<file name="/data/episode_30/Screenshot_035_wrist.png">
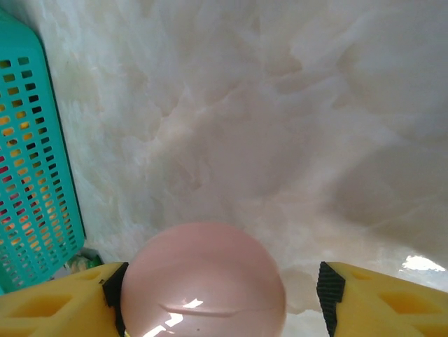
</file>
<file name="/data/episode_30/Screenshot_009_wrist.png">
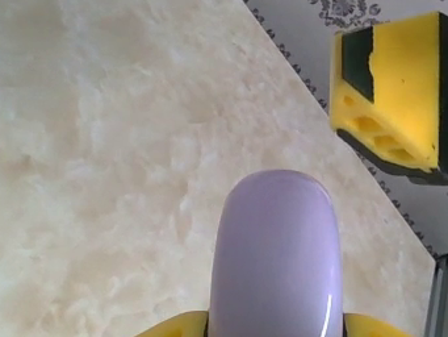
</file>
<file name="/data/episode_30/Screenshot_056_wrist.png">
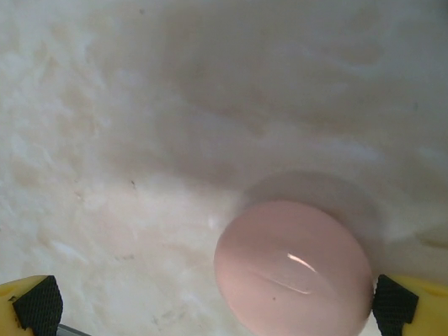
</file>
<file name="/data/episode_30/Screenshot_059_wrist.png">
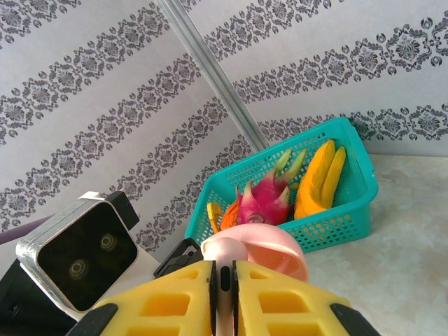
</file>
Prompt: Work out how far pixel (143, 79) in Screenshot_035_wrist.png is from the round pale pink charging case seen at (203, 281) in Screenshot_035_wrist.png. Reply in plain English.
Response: A string stretched from pixel (143, 79) in Screenshot_035_wrist.png to the round pale pink charging case seen at (203, 281) in Screenshot_035_wrist.png would measure 11.9 cm.

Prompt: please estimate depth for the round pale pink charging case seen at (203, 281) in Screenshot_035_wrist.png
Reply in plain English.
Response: The range from the camera to the round pale pink charging case seen at (203, 281) in Screenshot_035_wrist.png is 8.1 cm.

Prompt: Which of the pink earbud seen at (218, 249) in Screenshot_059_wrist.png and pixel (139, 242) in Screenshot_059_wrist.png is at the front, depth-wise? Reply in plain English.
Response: Of the pink earbud seen at (218, 249) in Screenshot_059_wrist.png and pixel (139, 242) in Screenshot_059_wrist.png, the camera is closer to the pink earbud seen at (218, 249) in Screenshot_059_wrist.png.

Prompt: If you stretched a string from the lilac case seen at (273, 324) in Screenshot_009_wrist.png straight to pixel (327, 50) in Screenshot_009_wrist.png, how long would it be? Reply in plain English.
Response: The 3D distance between the lilac case seen at (273, 324) in Screenshot_009_wrist.png and pixel (327, 50) in Screenshot_009_wrist.png comes to 64.0 cm.

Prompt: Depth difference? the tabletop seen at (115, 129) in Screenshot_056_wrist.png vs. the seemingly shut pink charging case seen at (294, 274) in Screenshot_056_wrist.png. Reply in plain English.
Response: The offset in depth of the tabletop seen at (115, 129) in Screenshot_056_wrist.png relative to the seemingly shut pink charging case seen at (294, 274) in Screenshot_056_wrist.png is 3.5 cm.

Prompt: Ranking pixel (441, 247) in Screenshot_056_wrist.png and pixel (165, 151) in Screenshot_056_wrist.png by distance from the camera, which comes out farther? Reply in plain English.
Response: Of pixel (441, 247) in Screenshot_056_wrist.png and pixel (165, 151) in Screenshot_056_wrist.png, the one sitting further away is pixel (165, 151) in Screenshot_056_wrist.png.

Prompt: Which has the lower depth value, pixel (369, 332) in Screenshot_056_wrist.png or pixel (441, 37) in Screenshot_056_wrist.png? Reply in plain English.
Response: Checking pixel (369, 332) in Screenshot_056_wrist.png against pixel (441, 37) in Screenshot_056_wrist.png, the one with less depth is pixel (441, 37) in Screenshot_056_wrist.png.

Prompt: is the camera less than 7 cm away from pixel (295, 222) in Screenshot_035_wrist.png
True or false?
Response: false

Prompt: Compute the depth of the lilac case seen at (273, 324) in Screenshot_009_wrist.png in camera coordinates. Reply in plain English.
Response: The range from the camera to the lilac case seen at (273, 324) in Screenshot_009_wrist.png is 7.4 cm.

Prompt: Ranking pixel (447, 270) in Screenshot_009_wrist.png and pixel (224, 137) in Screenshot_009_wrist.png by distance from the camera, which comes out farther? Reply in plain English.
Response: Measured from the camera, the farther of pixel (447, 270) in Screenshot_009_wrist.png and pixel (224, 137) in Screenshot_009_wrist.png is pixel (447, 270) in Screenshot_009_wrist.png.

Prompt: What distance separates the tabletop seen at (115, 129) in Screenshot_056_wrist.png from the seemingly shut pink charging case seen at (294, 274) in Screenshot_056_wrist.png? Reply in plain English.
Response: The distance separating the tabletop seen at (115, 129) in Screenshot_056_wrist.png and the seemingly shut pink charging case seen at (294, 274) in Screenshot_056_wrist.png is roughly 8.9 cm.

